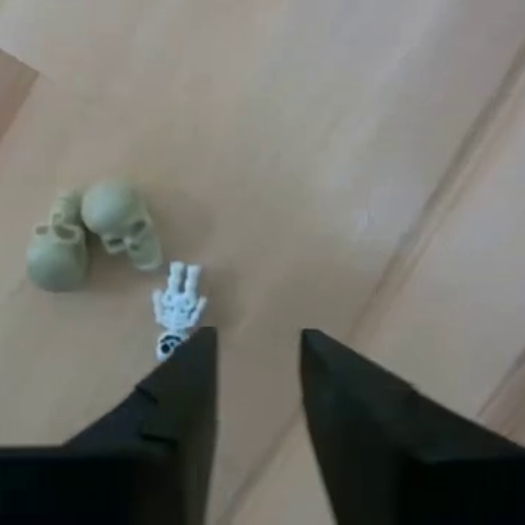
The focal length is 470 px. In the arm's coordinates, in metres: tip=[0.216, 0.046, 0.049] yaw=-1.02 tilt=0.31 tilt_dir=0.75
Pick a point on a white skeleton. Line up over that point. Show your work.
White skeleton: pixel (178, 304)
Spot straight below the gripper: (256, 313)
Offset right in the image ≈ -0.027 m
Offset up in the image ≈ 0.004 m
Image right, in the arm's axes = (cos(yaw), sin(yaw)) = (cos(-1.02), sin(-1.02)) = (0.523, -0.852)
Image up, in the arm's axes = (-sin(yaw), cos(yaw)) = (0.852, 0.523)
Move = offset right · image right + offset up · image up = -0.027 · (0.523, -0.852) + 0.004 · (0.852, 0.523) = (-0.011, 0.025) m
Target = tip + move = (0.216, 0.046) + (-0.011, 0.025) = (0.205, 0.071) m
Distance to move = √((-0.011)² + 0.025²) = 0.027 m
Lined up to begin with (within 0.02 m)? 0.027 ≥ 0.02, so no
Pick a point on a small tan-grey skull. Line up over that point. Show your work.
Small tan-grey skull: pixel (117, 219)
Spot straight below the gripper: (256, 313)
Offset right in the image ≈ -0.045 m
Offset up in the image ≈ 0.032 m
Image right, in the arm's axes = (cos(yaw), sin(yaw)) = (cos(-1.02), sin(-1.02)) = (0.523, -0.852)
Image up, in the arm's axes = (-sin(yaw), cos(yaw)) = (0.852, 0.523)
Move = offset right · image right + offset up · image up = -0.045 · (0.523, -0.852) + 0.032 · (0.852, 0.523) = (0.004, 0.055) m
Target = tip + move = (0.216, 0.046) + (0.004, 0.055) = (0.220, 0.101) m
Distance to move = √(0.004² + 0.055²) = 0.055 m
Lined up to begin with (within 0.02 m)? 0.055 ≥ 0.02, so no
